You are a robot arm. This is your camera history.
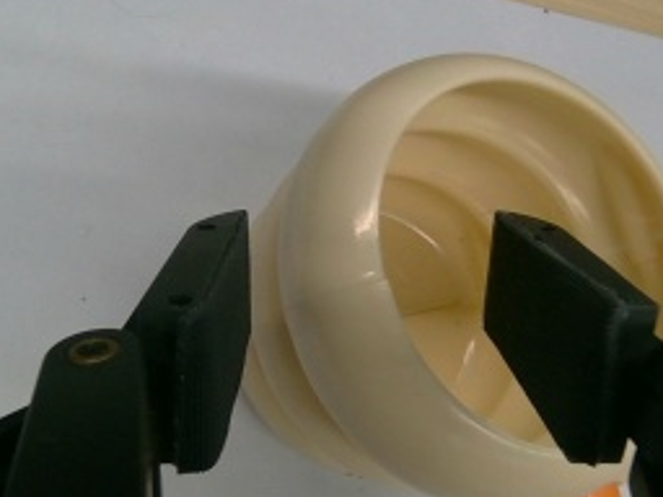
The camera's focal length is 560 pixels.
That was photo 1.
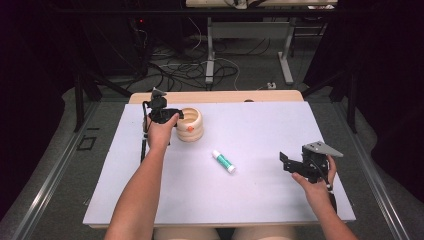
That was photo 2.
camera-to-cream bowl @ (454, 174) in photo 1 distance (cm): 16.8
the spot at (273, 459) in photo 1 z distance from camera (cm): 18.0
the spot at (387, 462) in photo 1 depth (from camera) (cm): 10.7
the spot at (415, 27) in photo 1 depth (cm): 24.8
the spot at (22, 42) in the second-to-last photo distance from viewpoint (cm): 18.9
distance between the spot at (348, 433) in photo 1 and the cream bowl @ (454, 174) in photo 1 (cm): 8.8
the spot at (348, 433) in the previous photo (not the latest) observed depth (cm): 11.1
